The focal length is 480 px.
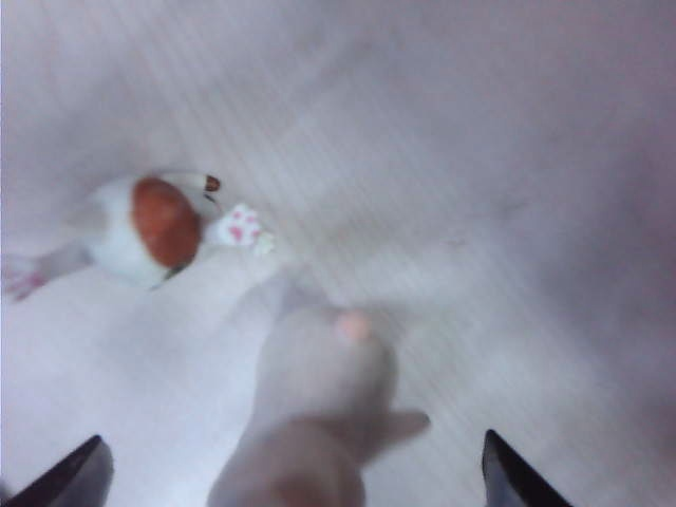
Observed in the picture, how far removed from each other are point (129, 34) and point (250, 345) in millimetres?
91

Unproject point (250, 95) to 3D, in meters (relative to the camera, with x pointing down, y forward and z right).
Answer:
(-0.043, 0.131, -0.025)

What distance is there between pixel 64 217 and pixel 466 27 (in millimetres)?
120

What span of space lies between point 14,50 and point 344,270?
108 mm

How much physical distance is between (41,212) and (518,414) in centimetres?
14.1

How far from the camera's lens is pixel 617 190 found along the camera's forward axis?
13.2cm

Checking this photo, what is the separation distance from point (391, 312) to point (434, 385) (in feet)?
0.08

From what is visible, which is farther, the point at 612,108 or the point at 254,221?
the point at 612,108

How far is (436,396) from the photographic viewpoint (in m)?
0.13

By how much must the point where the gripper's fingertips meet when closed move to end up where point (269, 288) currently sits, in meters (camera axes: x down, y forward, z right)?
(-0.027, 0.035, -0.011)

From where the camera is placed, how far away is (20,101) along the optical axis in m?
0.13

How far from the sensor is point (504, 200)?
0.13m

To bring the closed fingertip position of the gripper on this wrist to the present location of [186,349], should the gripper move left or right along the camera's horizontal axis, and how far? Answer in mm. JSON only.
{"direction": "left", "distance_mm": 34}

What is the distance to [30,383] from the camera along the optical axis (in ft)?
0.43

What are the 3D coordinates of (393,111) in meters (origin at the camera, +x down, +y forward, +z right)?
(-0.038, 0.131, 0.014)

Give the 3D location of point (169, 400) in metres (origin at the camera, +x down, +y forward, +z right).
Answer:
(0.040, 0.131, -0.047)

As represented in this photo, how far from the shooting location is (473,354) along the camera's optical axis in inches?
5.20

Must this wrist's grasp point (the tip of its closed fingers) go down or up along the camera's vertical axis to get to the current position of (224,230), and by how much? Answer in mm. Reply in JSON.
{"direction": "up", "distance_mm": 41}

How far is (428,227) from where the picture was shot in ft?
0.43

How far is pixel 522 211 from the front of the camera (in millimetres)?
132

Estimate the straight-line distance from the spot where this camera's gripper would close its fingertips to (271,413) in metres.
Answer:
0.04

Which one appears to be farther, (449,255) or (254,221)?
(449,255)

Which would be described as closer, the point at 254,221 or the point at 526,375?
the point at 254,221

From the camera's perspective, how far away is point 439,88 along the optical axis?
132 millimetres

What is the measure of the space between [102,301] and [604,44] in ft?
0.50
